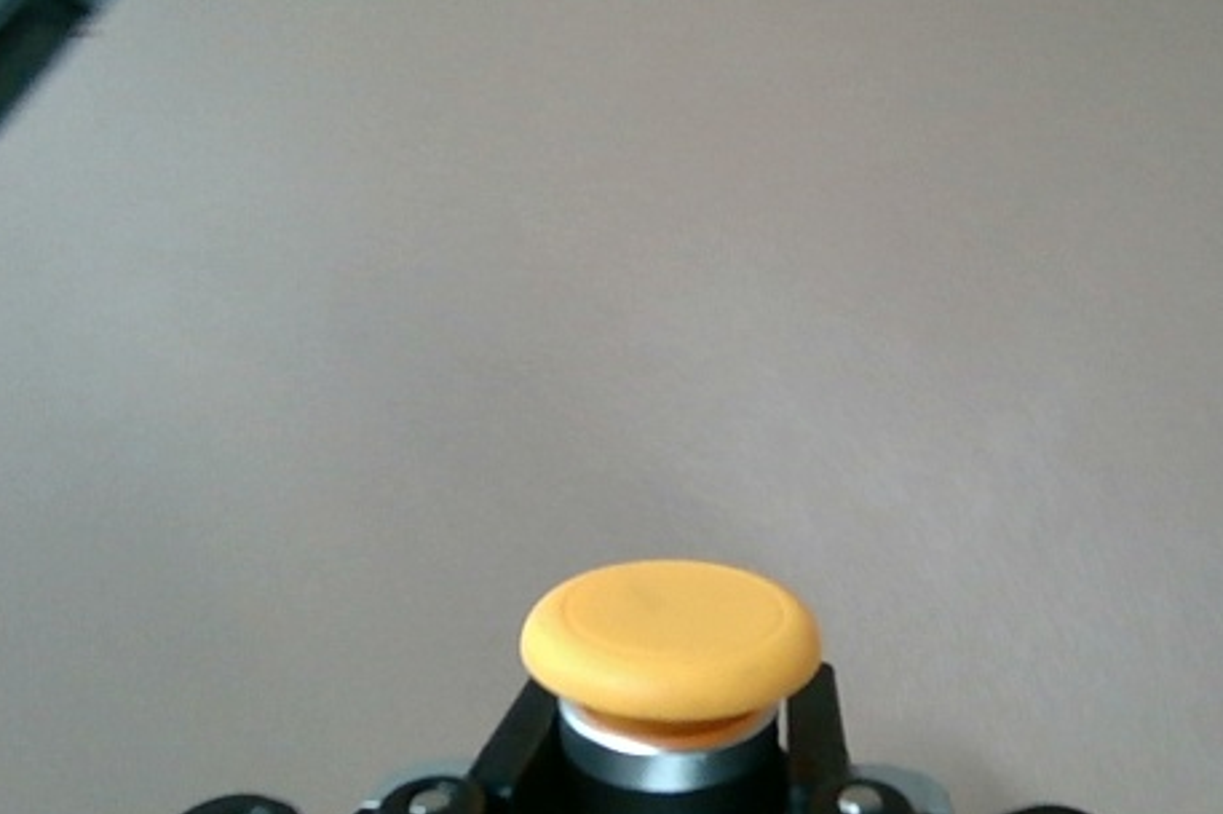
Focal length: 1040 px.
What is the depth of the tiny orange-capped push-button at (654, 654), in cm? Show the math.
Physical span ≈ 3.7 cm
Opposite edges: (523, 654), (820, 654)
Span in the image = 820 − 523 = 297 px
Distance from the camera = focal length × physical span / span in the image = 1040 × 3.7 / 297 = 13.0 cm
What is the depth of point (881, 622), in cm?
27.5
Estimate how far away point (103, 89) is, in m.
0.485
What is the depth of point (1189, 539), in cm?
25.5
